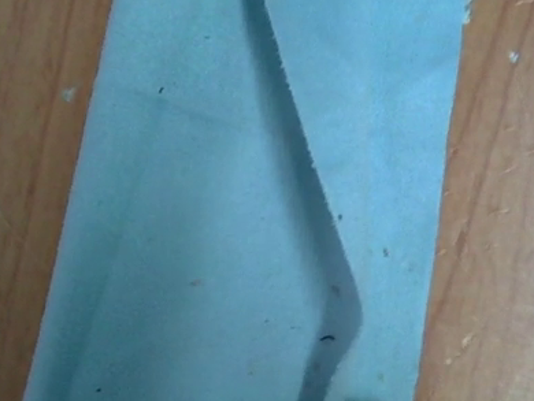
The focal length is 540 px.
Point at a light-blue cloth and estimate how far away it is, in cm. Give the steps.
Location: (247, 253)
Edges: (85, 135), (438, 213)
Size in pixels = √((438 − 85)² + (213 − 135)²) = 362 px
Physical size ≈ 7.0 cm
Distance from the camera = focal length × physical size / size in pixels = 540 × 7.0 / 362 = 10.4 cm
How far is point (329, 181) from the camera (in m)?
0.103
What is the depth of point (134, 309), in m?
0.102
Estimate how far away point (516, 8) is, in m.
0.103
